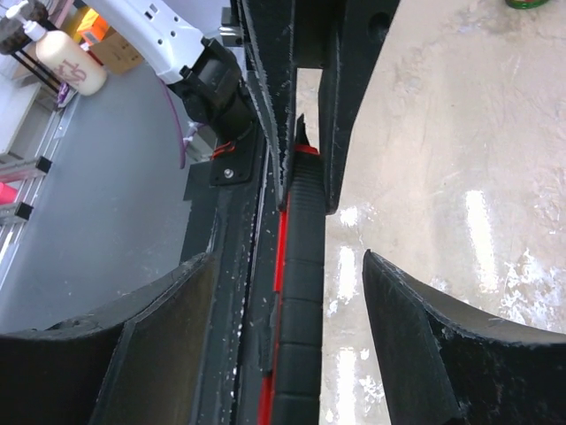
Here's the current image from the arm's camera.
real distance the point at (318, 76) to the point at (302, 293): 489 mm
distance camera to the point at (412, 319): 90 mm
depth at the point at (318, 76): 547 mm
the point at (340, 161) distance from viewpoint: 148 mm
